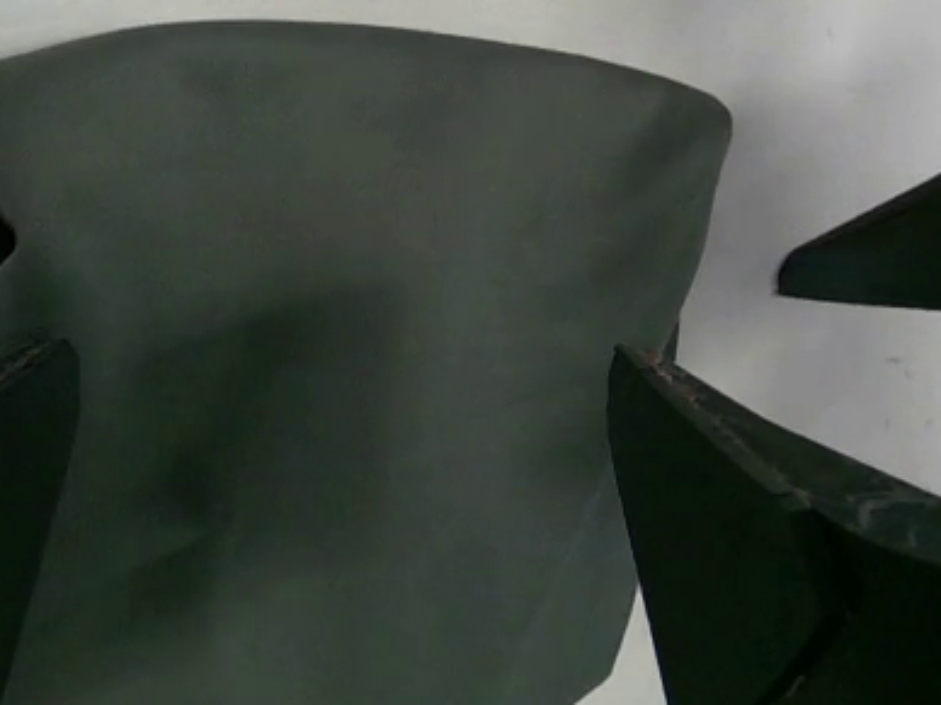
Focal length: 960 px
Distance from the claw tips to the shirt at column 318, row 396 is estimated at 0.086 meters.
